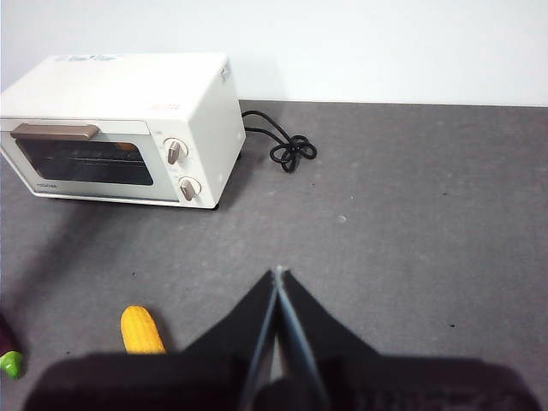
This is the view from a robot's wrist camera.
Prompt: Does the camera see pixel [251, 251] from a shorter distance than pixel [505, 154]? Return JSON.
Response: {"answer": true}

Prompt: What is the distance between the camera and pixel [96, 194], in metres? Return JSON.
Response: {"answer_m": 0.694}

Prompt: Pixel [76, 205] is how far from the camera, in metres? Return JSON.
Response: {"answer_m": 0.738}

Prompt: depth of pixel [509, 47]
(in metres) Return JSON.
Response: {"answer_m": 0.754}

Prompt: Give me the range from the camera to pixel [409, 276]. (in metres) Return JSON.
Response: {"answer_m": 0.560}

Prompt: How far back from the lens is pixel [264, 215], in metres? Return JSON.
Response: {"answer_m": 0.675}

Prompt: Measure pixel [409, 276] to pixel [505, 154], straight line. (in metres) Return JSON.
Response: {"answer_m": 0.348}

